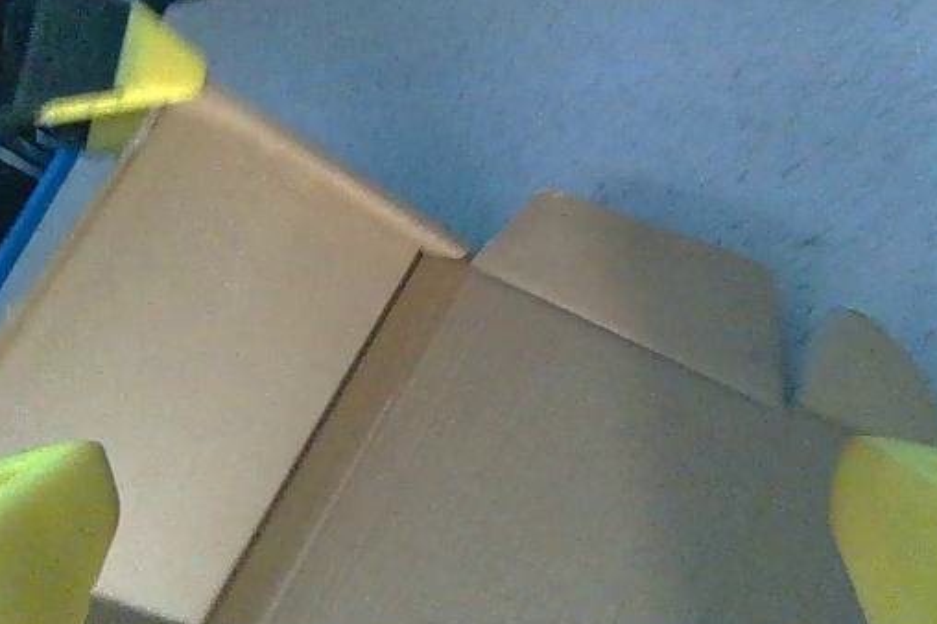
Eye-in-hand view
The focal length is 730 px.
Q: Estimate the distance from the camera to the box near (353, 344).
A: Around 0.385 m.
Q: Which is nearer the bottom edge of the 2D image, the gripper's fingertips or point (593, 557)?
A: Point (593, 557).
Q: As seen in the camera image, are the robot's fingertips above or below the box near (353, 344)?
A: Below.
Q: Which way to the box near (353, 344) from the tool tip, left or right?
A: Left.
